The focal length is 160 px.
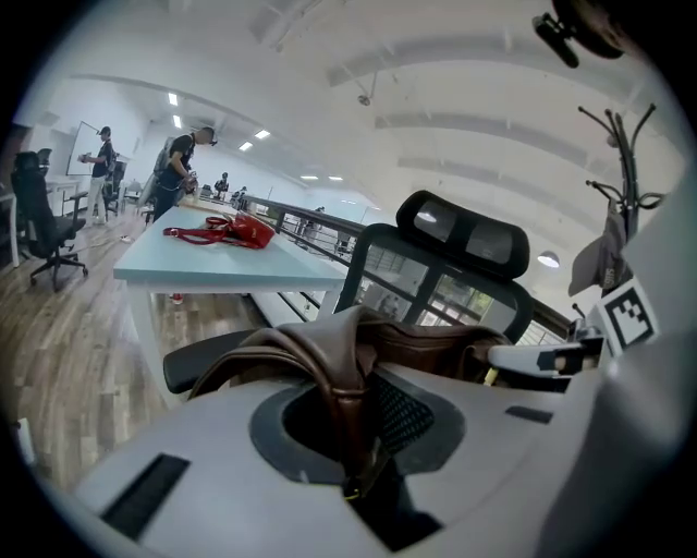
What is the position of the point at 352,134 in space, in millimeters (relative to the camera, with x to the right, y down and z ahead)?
(40, -3045, 2781)

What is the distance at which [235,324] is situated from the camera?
3.759 ft

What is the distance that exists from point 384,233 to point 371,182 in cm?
427.6

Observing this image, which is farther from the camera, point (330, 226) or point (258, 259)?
point (330, 226)

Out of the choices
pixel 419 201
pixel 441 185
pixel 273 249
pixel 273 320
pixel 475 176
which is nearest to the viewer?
pixel 419 201

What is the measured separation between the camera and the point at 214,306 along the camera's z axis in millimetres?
1192

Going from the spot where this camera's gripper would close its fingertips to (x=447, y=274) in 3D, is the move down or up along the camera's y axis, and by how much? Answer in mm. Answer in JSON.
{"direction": "up", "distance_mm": 67}

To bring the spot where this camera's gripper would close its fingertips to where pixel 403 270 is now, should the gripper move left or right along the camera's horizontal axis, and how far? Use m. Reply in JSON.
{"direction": "right", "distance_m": 0.135}

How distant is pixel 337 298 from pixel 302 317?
61.7 centimetres

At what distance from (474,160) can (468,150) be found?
262 mm

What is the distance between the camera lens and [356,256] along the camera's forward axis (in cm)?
47.6

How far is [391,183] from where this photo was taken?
13.466ft

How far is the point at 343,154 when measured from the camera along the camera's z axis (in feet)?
10.273

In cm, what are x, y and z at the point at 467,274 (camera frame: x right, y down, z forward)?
(29.9, -1.4, 36.7)

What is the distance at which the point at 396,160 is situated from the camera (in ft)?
11.839

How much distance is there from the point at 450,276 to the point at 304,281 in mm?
454

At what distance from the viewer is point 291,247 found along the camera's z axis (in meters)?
0.886

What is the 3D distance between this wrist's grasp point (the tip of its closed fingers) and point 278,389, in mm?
59

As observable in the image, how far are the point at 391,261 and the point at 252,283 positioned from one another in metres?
0.398

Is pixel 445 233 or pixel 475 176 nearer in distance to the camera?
pixel 445 233

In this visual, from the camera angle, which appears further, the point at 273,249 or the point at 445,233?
the point at 273,249

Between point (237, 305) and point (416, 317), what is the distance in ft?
5.152

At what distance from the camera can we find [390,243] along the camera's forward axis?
45.3 centimetres

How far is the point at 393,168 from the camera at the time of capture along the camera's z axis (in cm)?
378.5

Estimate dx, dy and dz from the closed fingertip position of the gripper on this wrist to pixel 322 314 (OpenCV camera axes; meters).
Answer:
(-0.142, 0.118, 0.675)

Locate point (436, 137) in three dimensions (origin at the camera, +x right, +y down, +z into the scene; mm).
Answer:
(1679, -2778, 2395)

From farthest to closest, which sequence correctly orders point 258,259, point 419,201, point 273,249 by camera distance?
point 273,249, point 258,259, point 419,201
